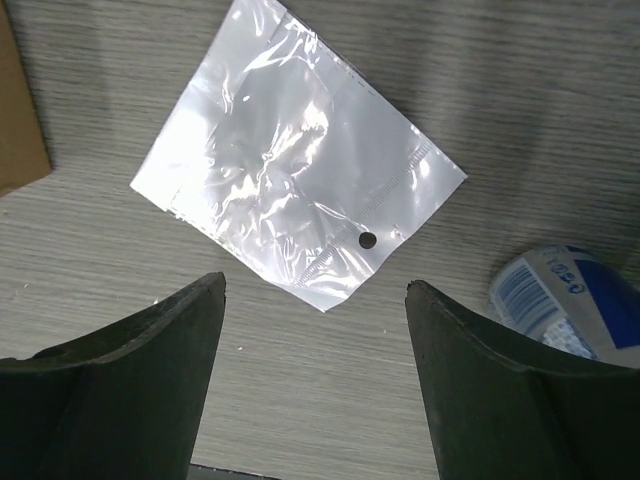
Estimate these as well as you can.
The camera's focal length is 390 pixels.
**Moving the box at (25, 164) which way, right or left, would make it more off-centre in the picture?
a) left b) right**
a) left

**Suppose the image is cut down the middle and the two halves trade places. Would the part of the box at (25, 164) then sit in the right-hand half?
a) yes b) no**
a) yes

